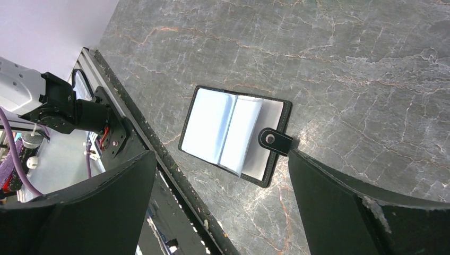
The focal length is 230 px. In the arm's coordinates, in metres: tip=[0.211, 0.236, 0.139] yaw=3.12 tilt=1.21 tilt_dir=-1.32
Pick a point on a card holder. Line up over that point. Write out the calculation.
Card holder: at (212, 127)
Spot straight below the gripper: (291, 167)
Error right in the image: about -0.102 m
Error up in the image: about 0.058 m
Image right, in the arm's axes = (cos(yaw), sin(yaw)) = (cos(3.12), sin(3.12)) = (-1.000, 0.022)
Image up, in the arm's axes = (-sin(yaw), cos(yaw)) = (-0.022, -1.000)
Move = error right * image right + error up * image up = -0.102 * (-1.000, 0.022) + 0.058 * (-0.022, -1.000) = (0.101, -0.060) m
New position = tip + move = (0.211, 0.236) + (0.101, -0.060) = (0.312, 0.176) m
Length of the move = sqrt(0.101^2 + (-0.060)^2) = 0.117 m
Lined up before moving (within 0.02 m)? 0.117 >= 0.02, so no
